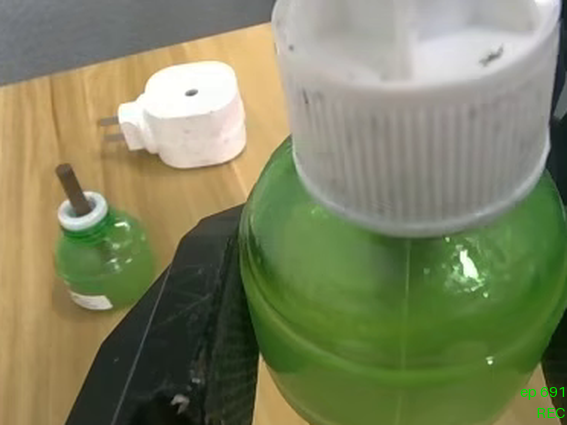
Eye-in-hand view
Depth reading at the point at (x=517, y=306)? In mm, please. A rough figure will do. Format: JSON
{"value_mm": 62}
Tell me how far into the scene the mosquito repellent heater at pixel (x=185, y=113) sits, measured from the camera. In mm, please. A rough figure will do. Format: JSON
{"value_mm": 353}
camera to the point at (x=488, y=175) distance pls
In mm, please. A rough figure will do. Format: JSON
{"value_mm": 53}
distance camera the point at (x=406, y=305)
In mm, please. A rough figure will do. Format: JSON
{"value_mm": 60}
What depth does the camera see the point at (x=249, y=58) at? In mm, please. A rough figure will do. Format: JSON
{"value_mm": 465}
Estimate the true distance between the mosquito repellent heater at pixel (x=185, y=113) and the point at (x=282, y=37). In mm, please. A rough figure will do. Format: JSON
{"value_mm": 307}
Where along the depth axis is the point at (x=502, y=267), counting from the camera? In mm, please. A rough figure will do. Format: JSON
{"value_mm": 61}
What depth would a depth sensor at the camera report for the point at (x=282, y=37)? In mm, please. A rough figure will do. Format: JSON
{"value_mm": 54}
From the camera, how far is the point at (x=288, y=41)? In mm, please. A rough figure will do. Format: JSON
{"value_mm": 53}
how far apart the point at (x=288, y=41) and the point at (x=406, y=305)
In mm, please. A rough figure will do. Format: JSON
{"value_mm": 28}
